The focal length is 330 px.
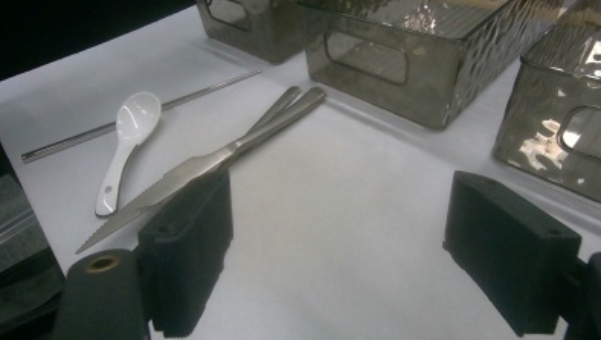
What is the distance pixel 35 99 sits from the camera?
388 mm

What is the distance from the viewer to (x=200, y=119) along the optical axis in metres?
0.319

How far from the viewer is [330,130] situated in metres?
0.283

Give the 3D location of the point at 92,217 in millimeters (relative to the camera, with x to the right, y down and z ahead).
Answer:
(-154, 35, 249)

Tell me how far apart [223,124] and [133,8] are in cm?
50.9

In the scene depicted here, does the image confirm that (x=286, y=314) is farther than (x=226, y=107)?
No

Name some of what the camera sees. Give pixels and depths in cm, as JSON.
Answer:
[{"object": "knife", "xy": [200, 163], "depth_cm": 25.2}]

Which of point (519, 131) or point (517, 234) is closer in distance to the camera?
point (517, 234)

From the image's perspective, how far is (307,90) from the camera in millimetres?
330

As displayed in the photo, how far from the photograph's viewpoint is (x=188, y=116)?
0.326 m

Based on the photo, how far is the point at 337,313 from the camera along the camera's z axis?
17.7 centimetres

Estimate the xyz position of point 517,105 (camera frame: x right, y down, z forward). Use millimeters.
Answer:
(133, -39, 198)

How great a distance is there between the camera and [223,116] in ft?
1.044

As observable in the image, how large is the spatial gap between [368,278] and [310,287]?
0.109 ft

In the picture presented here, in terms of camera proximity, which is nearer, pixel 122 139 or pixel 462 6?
pixel 122 139

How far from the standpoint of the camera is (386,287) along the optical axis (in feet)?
0.599

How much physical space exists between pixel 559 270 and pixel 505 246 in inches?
0.44

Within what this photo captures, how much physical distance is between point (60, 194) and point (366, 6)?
1.131ft
